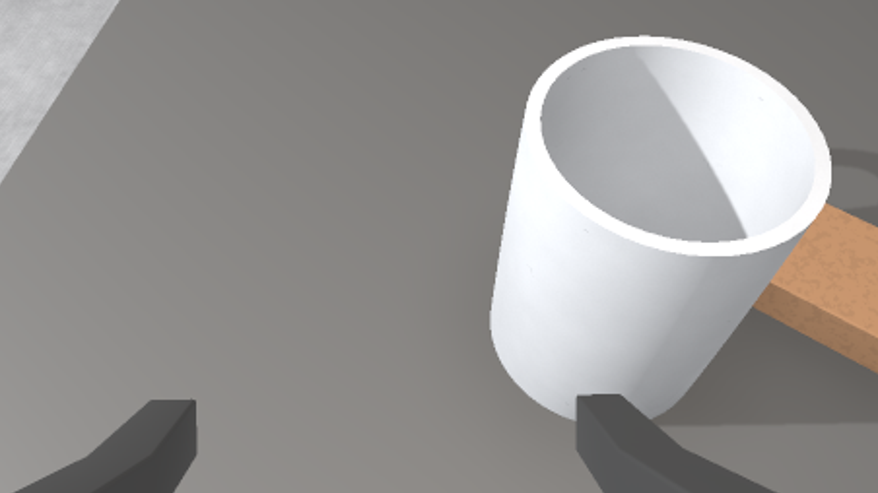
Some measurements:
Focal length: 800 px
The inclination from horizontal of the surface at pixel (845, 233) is 0 deg.
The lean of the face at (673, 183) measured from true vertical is 1 deg.
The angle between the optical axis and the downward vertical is 36 deg.
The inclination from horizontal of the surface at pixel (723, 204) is 89 deg.
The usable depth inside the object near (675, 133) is 12 centimetres.
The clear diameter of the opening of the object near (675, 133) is 8 centimetres.
